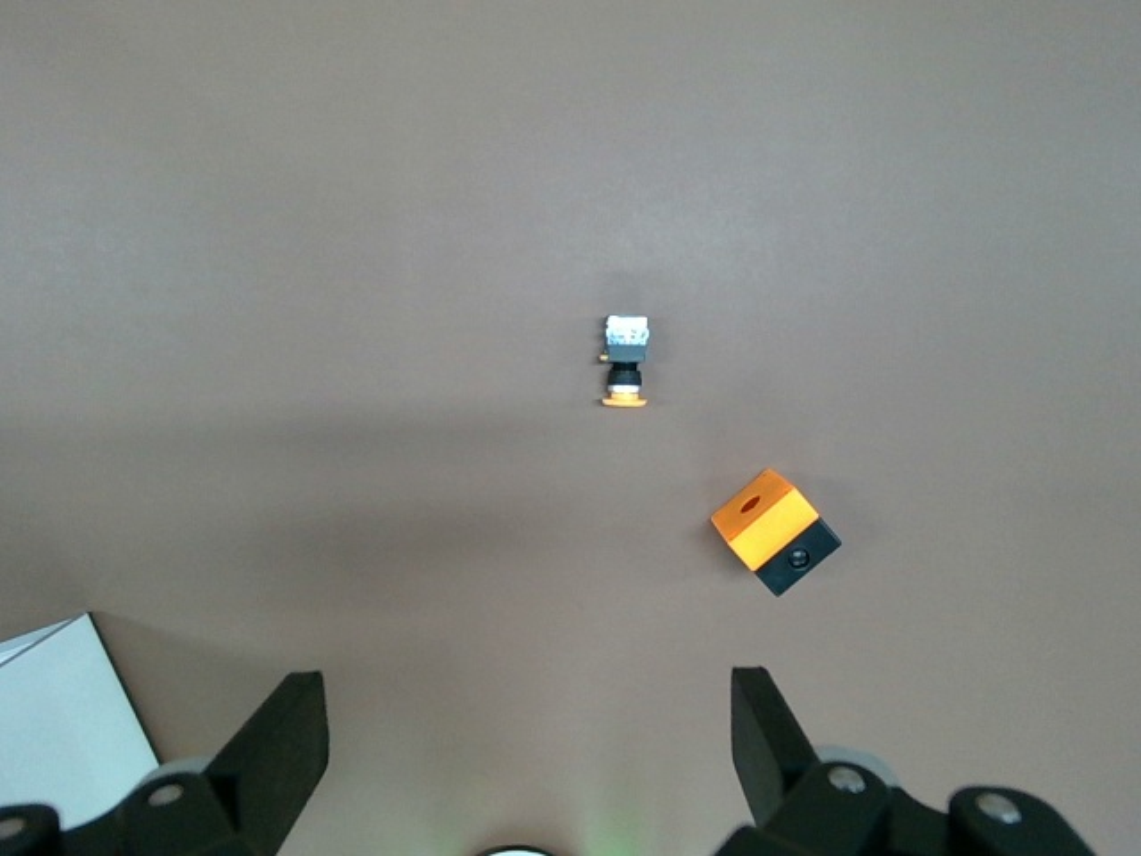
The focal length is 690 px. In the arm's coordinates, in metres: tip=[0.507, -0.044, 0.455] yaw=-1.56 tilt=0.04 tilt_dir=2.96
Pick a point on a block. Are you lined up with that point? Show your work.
Block: at (767, 525)
Going straight down, the gripper lands at: (561, 417)
Offset right in the picture ~ 0.167 m
Offset up in the picture ~ -0.081 m
Picture right, in the arm's axes = (cos(yaw), sin(yaw)) = (cos(-1.56), sin(-1.56)) = (0.011, -1.000)
Picture up, in the arm's axes = (-sin(yaw), cos(yaw)) = (1.000, 0.011)
Move = offset right * picture right + offset up * picture up = 0.167 * (0.011, -1.000) + (-0.081) * (1.000, 0.011) = (-0.079, -0.168) m
Target = tip + move = (0.507, -0.044) + (-0.079, -0.168) = (0.428, -0.212) m
Length of the move = sqrt((-0.079)**2 + (-0.168)**2) = 0.186 m
Lined up (within 0.02 m)? 0.186 >= 0.02, so no
